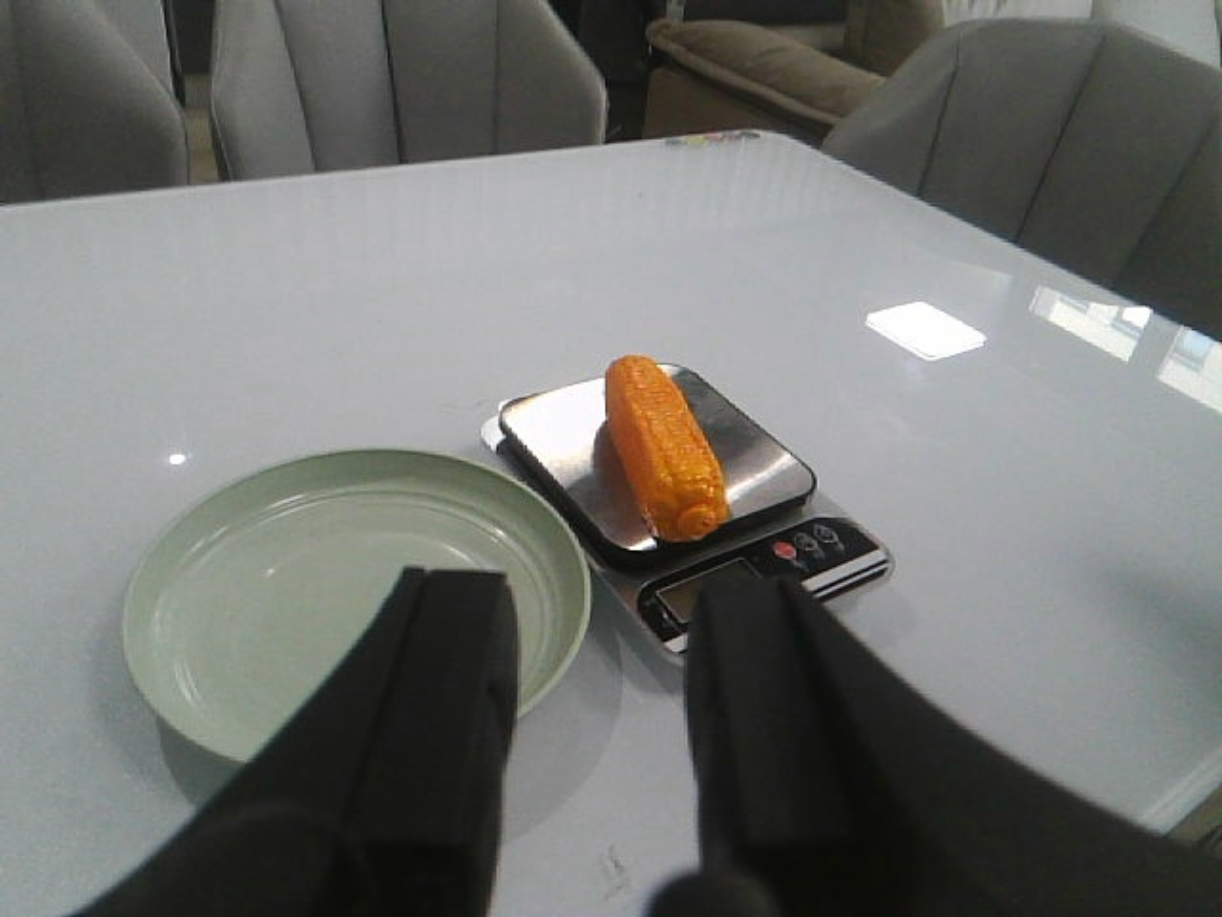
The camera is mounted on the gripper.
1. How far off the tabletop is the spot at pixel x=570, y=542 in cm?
about 3.2 cm
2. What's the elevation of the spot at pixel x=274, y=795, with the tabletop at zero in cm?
about 26.7 cm
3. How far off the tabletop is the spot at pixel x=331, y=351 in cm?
about 0.0 cm
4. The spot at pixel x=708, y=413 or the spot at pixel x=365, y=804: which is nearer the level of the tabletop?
the spot at pixel x=708, y=413
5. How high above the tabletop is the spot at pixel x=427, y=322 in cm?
about 0.0 cm
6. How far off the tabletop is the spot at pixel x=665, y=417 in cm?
about 7.7 cm
